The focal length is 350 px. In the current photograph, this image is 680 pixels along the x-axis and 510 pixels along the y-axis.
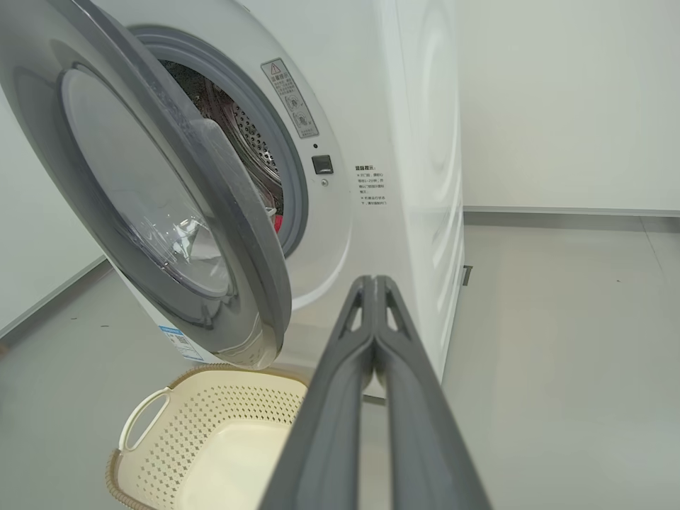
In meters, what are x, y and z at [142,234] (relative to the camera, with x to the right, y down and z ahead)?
(-0.295, -0.031, 0.537)

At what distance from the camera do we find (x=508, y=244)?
3.184 feet

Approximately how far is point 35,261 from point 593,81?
157.1 cm

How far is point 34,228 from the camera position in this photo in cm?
109.1

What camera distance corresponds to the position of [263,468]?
1.907 feet

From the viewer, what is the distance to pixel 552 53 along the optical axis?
701mm

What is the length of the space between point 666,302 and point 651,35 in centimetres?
52.9

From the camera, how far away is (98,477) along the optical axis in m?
0.639

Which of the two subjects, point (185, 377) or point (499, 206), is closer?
point (185, 377)

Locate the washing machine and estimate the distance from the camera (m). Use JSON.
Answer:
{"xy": [418, 142], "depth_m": 0.412}

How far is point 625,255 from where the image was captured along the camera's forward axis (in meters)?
0.823

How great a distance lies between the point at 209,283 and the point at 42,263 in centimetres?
96.0

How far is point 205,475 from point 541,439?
1.895 ft

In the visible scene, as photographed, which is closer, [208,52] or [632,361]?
[208,52]

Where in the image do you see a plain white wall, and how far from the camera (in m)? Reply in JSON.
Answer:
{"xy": [581, 107], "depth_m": 0.735}

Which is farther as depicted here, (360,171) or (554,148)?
(554,148)

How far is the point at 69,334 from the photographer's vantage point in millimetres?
1086

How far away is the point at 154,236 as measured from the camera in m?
0.538

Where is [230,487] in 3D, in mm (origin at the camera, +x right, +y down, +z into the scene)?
(-187, 395, 567)
